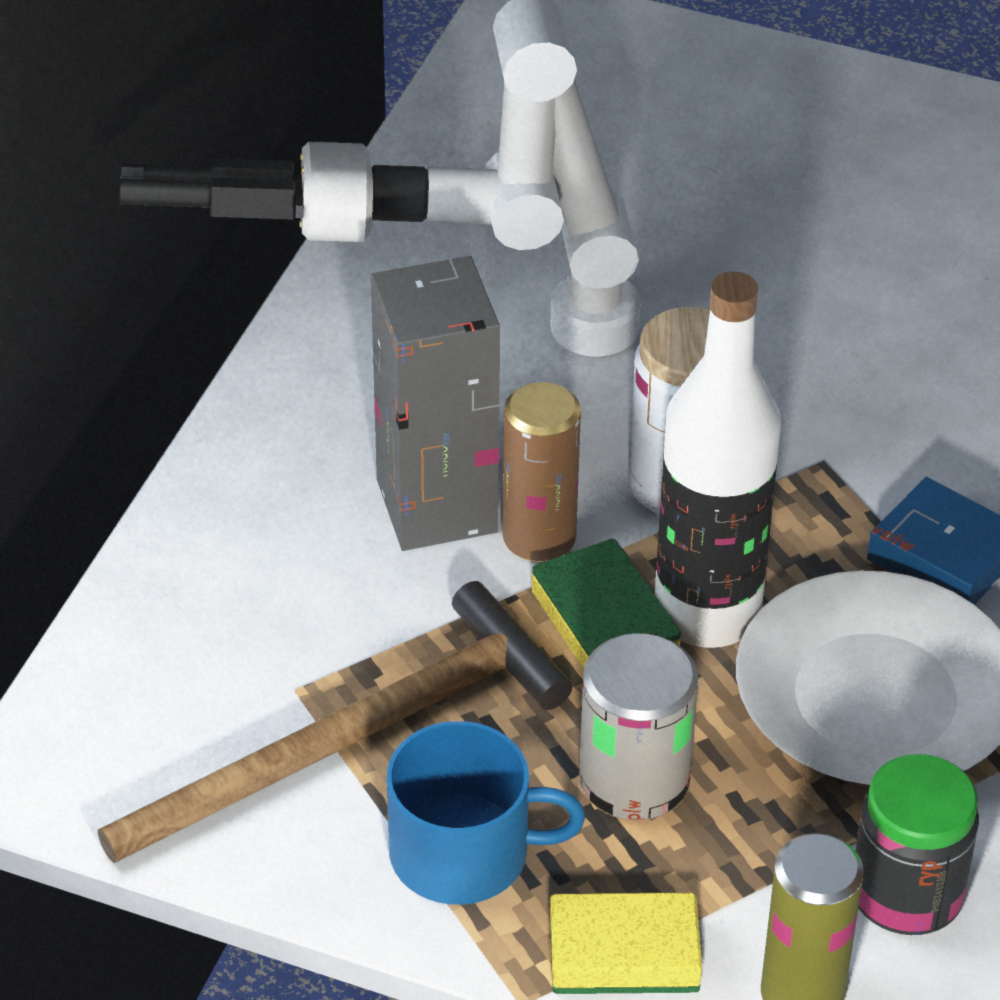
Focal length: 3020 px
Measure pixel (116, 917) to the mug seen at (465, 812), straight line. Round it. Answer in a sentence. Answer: I'd say 0.8 metres.
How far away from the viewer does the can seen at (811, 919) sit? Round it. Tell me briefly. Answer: Roughly 1.8 metres from the viewpoint.
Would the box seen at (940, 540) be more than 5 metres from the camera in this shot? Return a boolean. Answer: false
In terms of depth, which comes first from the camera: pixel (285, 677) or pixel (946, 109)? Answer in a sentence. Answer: Pixel (285, 677) is closer.
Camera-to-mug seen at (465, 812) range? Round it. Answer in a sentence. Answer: I'd estimate 2.0 metres.
